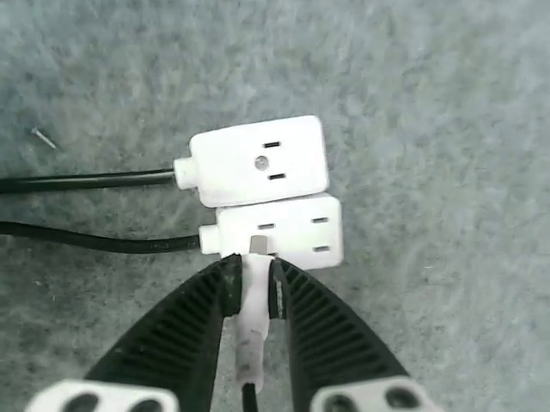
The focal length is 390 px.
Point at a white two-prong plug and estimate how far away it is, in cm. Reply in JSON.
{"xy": [251, 313], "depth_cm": 12.6}
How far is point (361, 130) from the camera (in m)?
0.175
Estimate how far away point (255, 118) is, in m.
0.162
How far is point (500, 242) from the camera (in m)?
0.208
